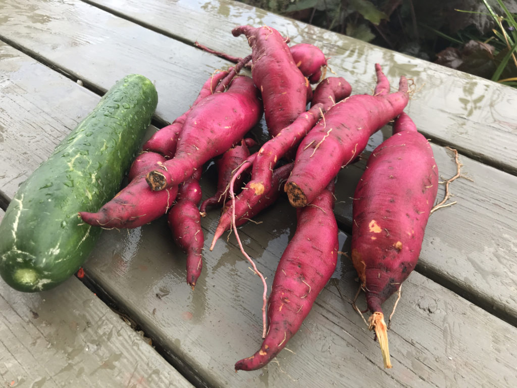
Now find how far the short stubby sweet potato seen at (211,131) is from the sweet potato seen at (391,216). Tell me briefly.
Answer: Around 166 millimetres, point to point.
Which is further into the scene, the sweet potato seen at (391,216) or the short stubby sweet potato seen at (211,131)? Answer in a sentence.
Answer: That's the short stubby sweet potato.
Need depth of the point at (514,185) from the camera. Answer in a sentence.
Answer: Its depth is about 393 millimetres.
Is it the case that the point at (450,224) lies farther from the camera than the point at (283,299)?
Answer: Yes
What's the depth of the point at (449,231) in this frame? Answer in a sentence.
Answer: It's roughly 353 millimetres from the lens.
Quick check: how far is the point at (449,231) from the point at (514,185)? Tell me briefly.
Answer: Roughly 101 millimetres.
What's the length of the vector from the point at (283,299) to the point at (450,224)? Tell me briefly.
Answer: 182 millimetres or so.
